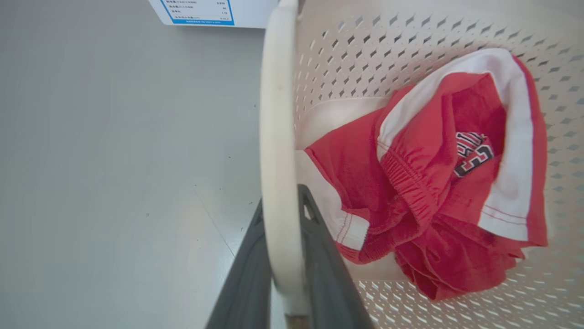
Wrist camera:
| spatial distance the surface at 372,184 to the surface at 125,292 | 23 cm. |
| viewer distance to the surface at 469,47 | 17 cm. |
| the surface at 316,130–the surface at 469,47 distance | 14 cm. |
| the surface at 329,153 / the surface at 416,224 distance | 8 cm. |
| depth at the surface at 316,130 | 22 cm. |
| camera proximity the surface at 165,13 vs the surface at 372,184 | The surface at 372,184. |
